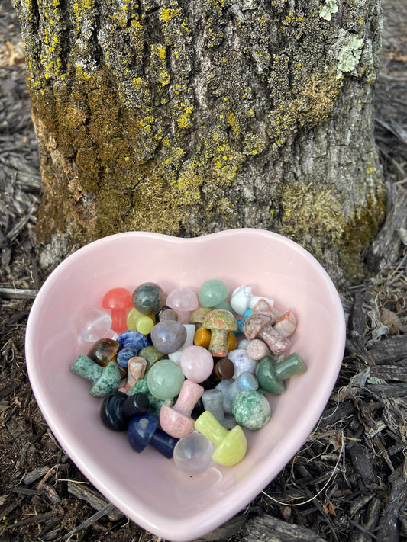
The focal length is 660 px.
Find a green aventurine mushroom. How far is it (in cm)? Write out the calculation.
Position in the image: (278, 372)
Edges: (259, 381), (303, 361)
Size in pixels = √((303 - 259)² + (381 - 361)²) = 48 px
Real size ≈ 2.0 cm
Distance from the camera = focal length · real size / size in pixels = 660 · 2.0 / 48 = 27.5 cm
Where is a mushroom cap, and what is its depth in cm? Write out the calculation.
Position in the image: (141, 430)
Edges: (133, 448), (150, 412)
Size in pixels = √((150 - 133)² + (448 - 412)²) = 40 px
Real size ≈ 1.6 cm
Distance from the camera = focal length · real size / size in pixels = 660 · 1.6 / 40 = 26.4 cm
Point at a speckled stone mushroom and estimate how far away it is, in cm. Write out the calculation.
Position in the image: (219, 330)
Edges: (218, 357), (221, 309)
Size in pixels = √((221 - 218)² + (357 - 309)²) = 48 px
Real size ≈ 2.1 cm
Distance from the camera = focal length · real size / size in pixels = 660 · 2.1 / 48 = 28.9 cm
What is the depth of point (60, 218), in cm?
33.5
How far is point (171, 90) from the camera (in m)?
0.281
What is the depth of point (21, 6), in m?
0.286
